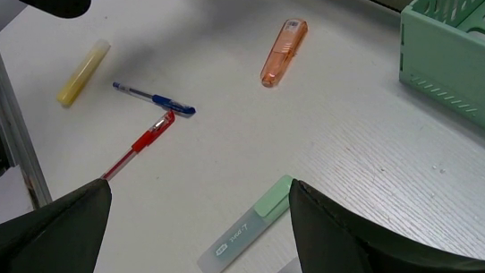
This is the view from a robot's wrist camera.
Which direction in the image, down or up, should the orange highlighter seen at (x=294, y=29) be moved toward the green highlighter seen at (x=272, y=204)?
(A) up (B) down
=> B
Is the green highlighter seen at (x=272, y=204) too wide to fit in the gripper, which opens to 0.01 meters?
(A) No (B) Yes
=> B
